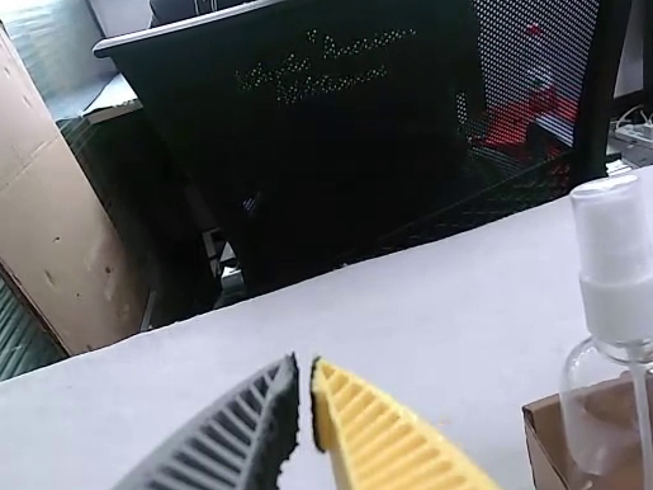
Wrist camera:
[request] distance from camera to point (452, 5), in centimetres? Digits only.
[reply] 48.2
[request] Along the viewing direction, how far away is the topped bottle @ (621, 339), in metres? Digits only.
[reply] 0.157
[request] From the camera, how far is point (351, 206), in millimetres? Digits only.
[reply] 612
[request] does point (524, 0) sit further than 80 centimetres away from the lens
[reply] No
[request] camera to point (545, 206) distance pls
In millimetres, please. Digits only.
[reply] 436
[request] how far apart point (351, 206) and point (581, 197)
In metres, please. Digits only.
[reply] 0.462
